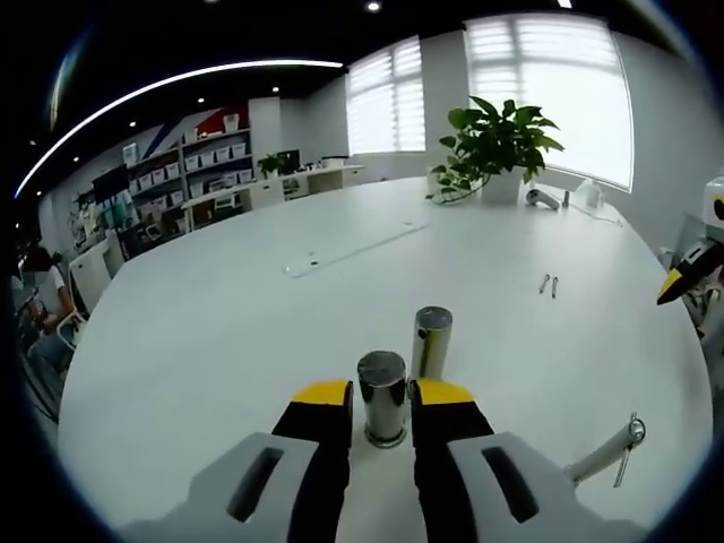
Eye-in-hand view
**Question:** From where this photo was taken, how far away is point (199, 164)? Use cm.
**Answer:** 334.8 centimeters

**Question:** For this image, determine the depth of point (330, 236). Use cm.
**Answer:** 42.8 centimeters

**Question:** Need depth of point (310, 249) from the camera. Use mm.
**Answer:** 382 millimeters

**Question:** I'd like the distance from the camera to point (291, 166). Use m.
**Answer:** 3.133 meters

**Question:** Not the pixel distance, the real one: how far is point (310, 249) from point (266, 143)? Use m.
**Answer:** 5.208 meters

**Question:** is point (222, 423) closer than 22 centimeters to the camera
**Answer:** Yes

